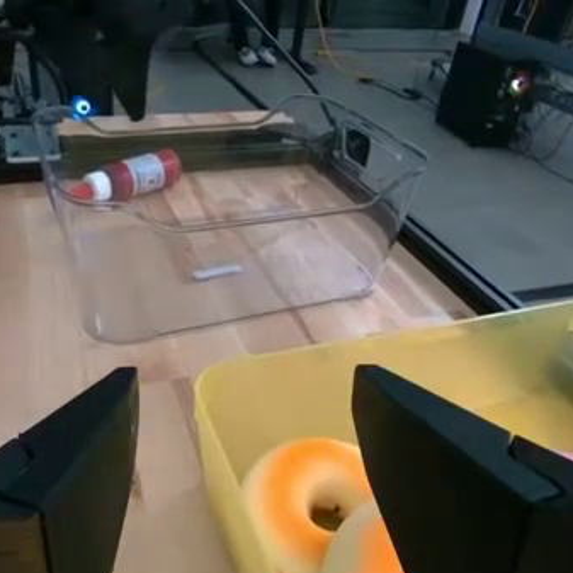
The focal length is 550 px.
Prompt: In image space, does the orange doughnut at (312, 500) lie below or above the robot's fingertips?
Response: below

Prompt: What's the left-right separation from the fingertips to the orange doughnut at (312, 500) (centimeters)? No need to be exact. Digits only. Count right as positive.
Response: 4

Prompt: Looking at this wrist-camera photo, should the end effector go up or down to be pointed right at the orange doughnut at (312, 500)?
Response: down

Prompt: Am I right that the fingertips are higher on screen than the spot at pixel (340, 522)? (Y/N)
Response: Y

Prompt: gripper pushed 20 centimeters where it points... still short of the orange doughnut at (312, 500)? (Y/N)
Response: N

